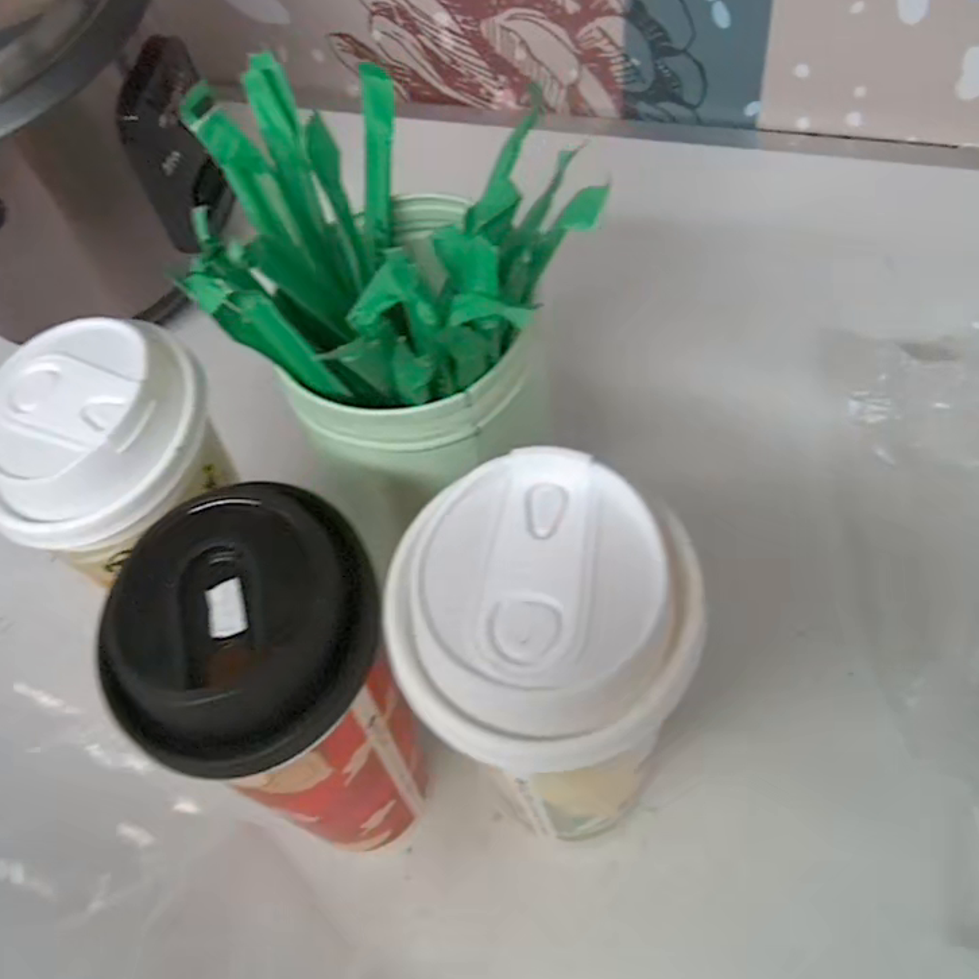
From where the picture was taken, the black lid at 254,567 is about 0.269 m away.
A gripper closing on the black lid at 254,567 needs an opening of about 0.086 m.
